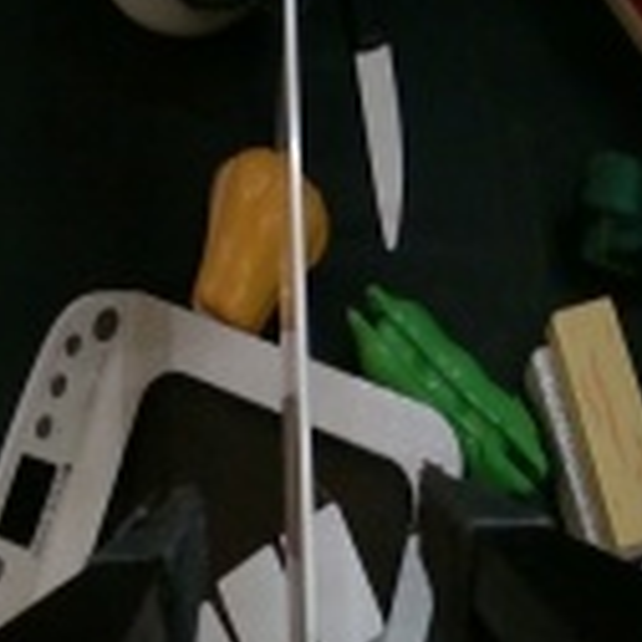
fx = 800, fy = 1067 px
### Tell me the distance from the camera to the white sushi roll located at <267, 634>.
25.1 cm

### Range to the surface at <369, 135>?
38.2 cm

### please estimate depth for the white board located at <63, 542>
29.3 cm

### what is distance of the surface at <374, 517> to the camera
30.0 cm

